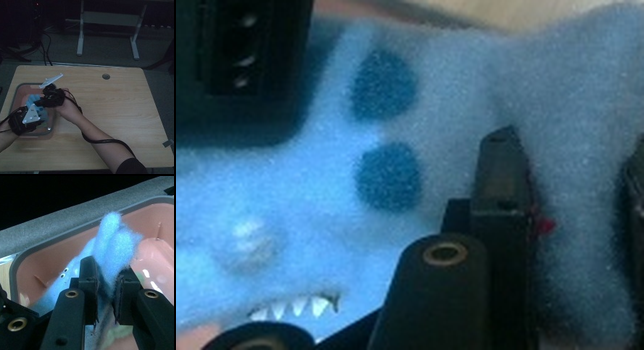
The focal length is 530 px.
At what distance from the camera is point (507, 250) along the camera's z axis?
0.236ft

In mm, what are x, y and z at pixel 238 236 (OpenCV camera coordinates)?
(-37, 13, 127)

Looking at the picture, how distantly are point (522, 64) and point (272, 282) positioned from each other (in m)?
0.08

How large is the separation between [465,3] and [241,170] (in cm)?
20.4

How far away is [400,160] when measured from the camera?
4.05 inches

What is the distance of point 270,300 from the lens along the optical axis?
13.5cm

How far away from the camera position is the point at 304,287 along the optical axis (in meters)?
0.13

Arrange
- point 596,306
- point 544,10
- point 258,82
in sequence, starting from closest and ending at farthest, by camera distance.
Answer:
1. point 596,306
2. point 258,82
3. point 544,10

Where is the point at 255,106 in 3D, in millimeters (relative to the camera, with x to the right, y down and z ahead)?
(-28, -13, 108)

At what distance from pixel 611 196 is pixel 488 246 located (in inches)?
0.86

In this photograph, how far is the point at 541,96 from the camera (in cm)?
9.3

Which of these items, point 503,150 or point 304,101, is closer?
point 503,150

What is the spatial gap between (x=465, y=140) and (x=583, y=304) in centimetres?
3.9

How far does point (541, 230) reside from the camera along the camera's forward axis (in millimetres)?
79

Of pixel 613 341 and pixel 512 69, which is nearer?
pixel 613 341

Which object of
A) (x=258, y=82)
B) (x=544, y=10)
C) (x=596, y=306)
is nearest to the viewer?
(x=596, y=306)

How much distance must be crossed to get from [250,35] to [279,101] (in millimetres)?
23

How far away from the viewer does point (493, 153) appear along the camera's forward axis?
88mm

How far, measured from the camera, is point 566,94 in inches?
3.50

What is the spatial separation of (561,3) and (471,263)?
0.755ft

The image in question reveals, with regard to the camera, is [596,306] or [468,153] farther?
[468,153]

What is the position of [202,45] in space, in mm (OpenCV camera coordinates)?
(-33, -22, 95)

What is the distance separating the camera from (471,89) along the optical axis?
0.10 m
